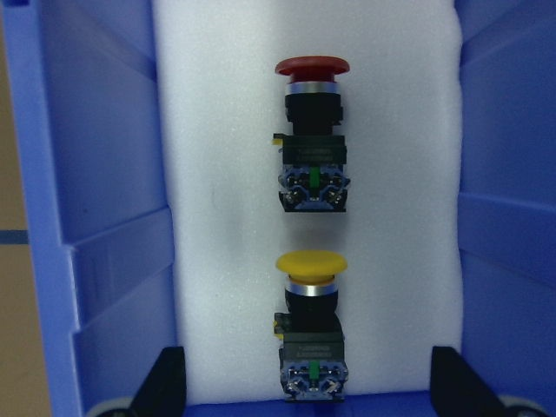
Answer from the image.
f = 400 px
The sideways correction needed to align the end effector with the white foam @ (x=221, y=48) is 4.7 centimeters left.
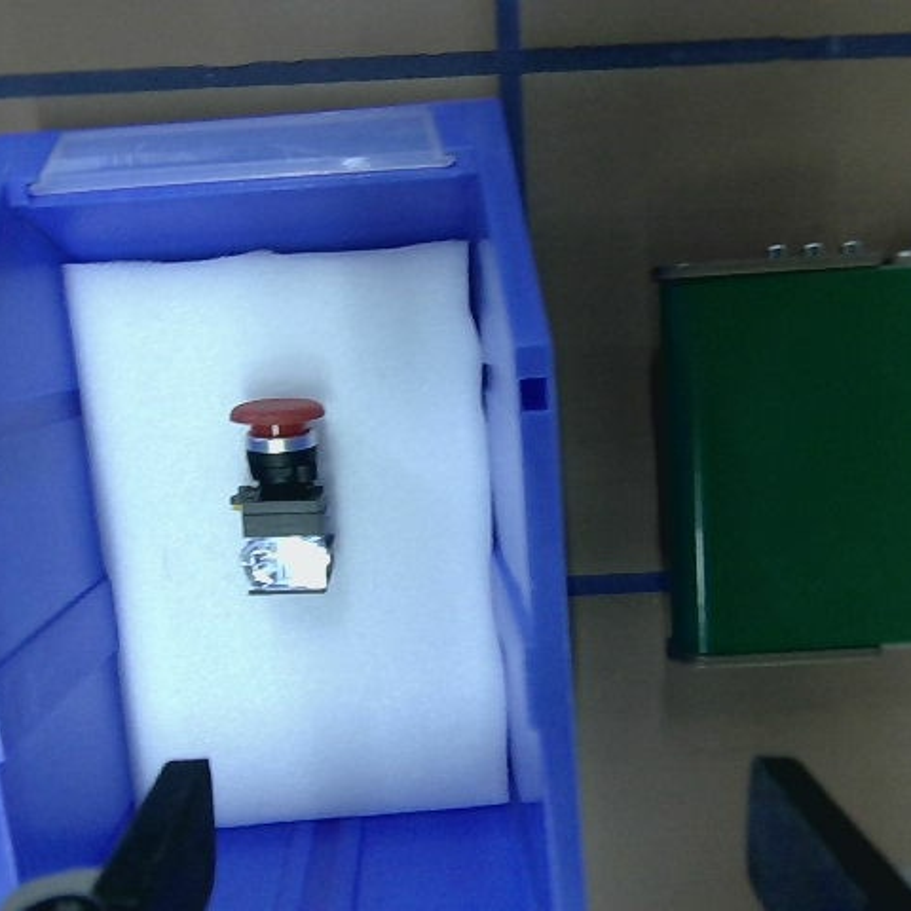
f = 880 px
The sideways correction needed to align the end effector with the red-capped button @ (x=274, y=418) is 7.1 centimeters left.
